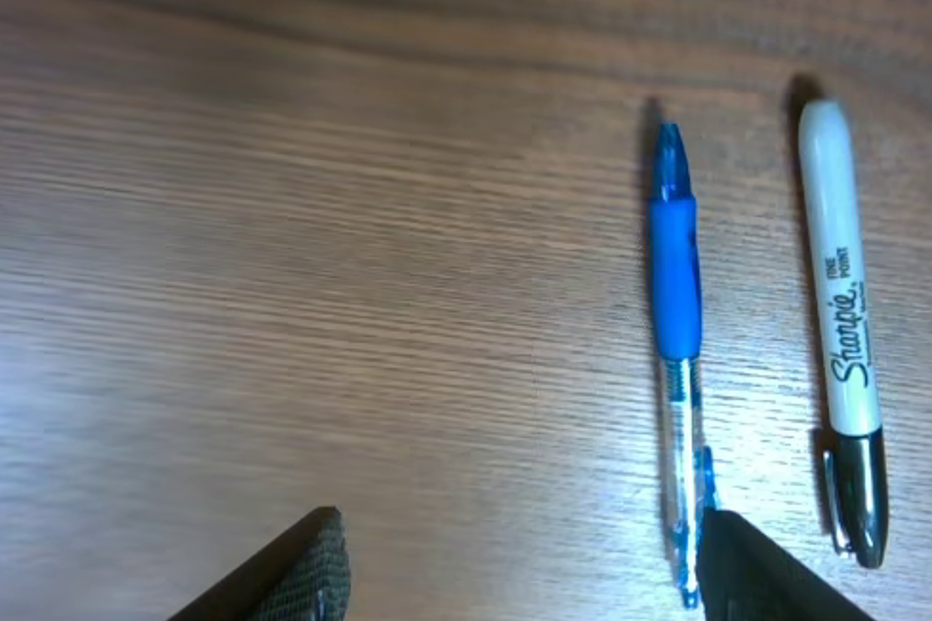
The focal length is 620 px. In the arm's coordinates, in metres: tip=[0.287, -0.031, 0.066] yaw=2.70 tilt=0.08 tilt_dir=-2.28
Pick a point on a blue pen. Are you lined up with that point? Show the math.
Blue pen: at (673, 202)
Spot straight below the gripper: (521, 347)
Error right in the picture ≈ 0.034 m
Error up in the picture ≈ 0.040 m
Picture right, in the arm's axes = (cos(yaw), sin(yaw)) = (cos(2.70), sin(2.70)) = (-0.904, 0.427)
Picture up, in the arm's axes = (-sin(yaw), cos(yaw)) = (-0.427, -0.904)
Move = error right × picture right + error up × picture up = 0.034 × (-0.904, 0.427) + 0.040 × (-0.427, -0.904) = (-0.048, -0.022) m
Goal = tip + move = (0.287, -0.031) + (-0.048, -0.022) = (0.239, -0.053) m
Length of the move = √((-0.048)² + (-0.022)²) = 0.053 m
Lined up (within 0.02 m)? 0.053 ≥ 0.02, so no
